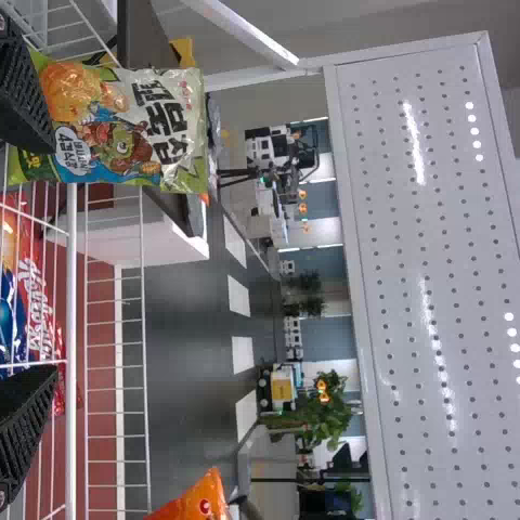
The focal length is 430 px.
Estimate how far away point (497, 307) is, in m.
0.440
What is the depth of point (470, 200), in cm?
46.6
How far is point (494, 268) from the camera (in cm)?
44.8
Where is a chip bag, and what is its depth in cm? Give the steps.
Pixel: (130, 127)
Opposite edges: (107, 181), (112, 68)
Size in pixels = √((112 - 107)² + (181 - 68)²) = 113 px
Real size ≈ 13.6 cm
Distance from the camera = focal length × real size / size in pixels = 430 × 13.6 / 113 = 51.8 cm
